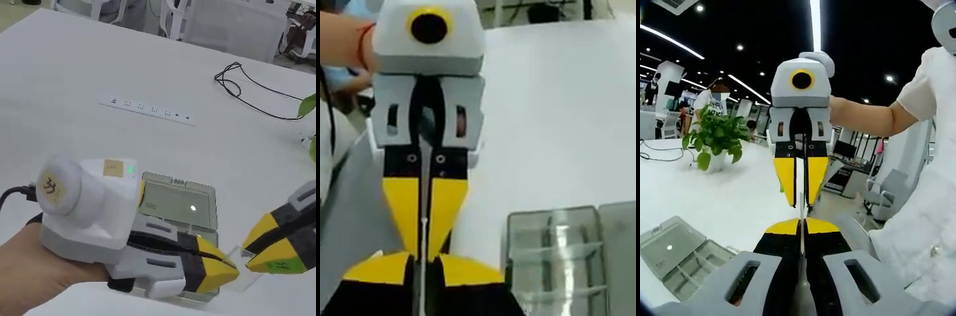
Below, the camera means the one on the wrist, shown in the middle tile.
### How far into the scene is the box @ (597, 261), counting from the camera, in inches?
11.7 in

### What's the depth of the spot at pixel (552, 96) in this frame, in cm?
52.9 cm

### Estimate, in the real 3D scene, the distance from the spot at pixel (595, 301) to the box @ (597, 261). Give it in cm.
5.0 cm

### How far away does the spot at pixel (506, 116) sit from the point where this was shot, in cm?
51.3 cm

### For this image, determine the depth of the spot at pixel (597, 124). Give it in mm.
464 mm

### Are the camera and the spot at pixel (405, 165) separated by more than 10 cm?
yes

